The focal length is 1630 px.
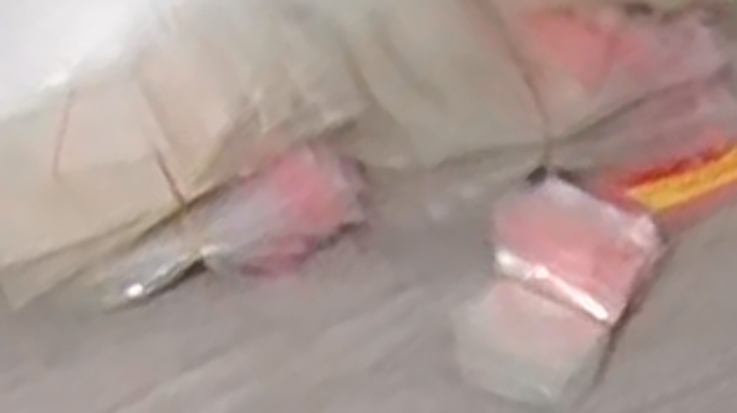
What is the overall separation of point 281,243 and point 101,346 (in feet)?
0.31

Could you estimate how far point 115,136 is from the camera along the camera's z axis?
781 mm

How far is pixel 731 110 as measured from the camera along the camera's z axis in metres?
0.83

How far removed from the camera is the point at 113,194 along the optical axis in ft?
2.51

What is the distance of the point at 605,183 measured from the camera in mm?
830

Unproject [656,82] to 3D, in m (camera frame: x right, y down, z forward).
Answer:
(0.141, -0.060, 0.821)

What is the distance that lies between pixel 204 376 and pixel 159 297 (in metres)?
0.05

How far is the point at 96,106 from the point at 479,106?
184mm

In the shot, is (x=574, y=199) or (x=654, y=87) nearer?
(x=574, y=199)

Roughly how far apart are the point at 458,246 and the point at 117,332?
167mm

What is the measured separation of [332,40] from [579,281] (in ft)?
0.56

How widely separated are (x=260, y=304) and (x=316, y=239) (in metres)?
0.04

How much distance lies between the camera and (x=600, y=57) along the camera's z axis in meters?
0.81

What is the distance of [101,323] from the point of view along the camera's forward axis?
749mm

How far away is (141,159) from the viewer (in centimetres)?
77.1

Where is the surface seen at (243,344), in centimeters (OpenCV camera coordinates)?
(-5.6, 6.2, 73.6)

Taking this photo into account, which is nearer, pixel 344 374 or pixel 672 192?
pixel 344 374

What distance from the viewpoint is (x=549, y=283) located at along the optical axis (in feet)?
2.40

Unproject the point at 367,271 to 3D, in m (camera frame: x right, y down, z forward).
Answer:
(-0.001, 0.031, 0.770)

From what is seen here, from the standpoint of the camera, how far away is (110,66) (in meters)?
0.82

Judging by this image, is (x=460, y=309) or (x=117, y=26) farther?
(x=117, y=26)
